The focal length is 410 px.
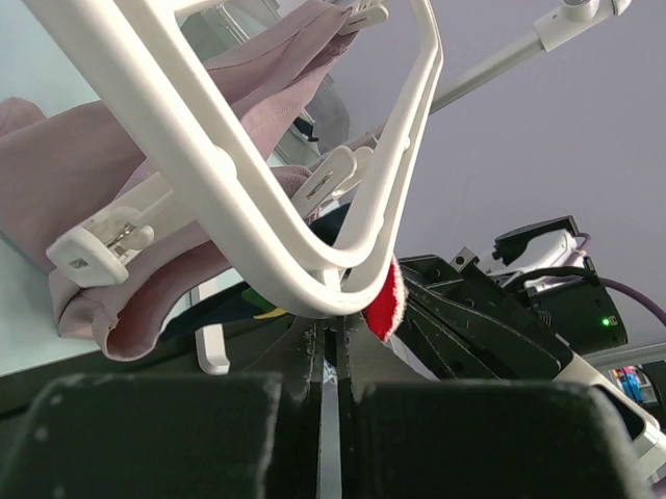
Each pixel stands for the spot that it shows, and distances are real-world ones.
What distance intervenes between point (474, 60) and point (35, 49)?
82.8 centimetres

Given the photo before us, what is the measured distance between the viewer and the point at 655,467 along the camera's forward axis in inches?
8.06

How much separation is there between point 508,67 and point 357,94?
76.3 centimetres

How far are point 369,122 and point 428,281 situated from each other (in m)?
0.86

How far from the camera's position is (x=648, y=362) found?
2.606ft

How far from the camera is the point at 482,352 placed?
0.24 m

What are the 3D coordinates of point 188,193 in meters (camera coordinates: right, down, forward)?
(-0.029, -0.012, 0.082)

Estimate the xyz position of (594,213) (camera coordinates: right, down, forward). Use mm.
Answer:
(540, -76, 803)

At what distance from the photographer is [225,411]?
31mm

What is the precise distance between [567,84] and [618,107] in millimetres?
107

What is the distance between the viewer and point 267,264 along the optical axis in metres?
0.09

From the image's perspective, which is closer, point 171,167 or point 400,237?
point 171,167

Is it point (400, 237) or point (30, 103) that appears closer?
point (30, 103)

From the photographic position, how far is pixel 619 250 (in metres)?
0.79

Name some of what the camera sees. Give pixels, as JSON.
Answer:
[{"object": "large white plastic drying hanger", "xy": [193, 156]}]

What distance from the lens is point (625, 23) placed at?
0.76 metres

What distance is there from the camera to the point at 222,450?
0.097 ft

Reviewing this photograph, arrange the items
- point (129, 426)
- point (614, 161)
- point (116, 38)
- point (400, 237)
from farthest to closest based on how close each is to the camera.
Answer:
point (400, 237) → point (614, 161) → point (116, 38) → point (129, 426)
